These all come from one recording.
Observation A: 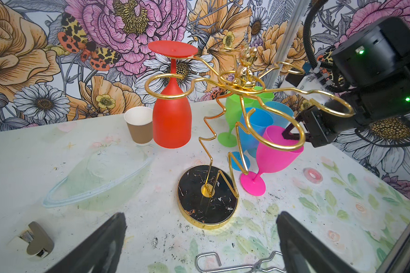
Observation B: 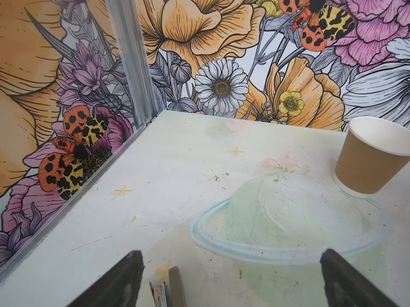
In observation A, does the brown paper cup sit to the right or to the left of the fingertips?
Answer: left
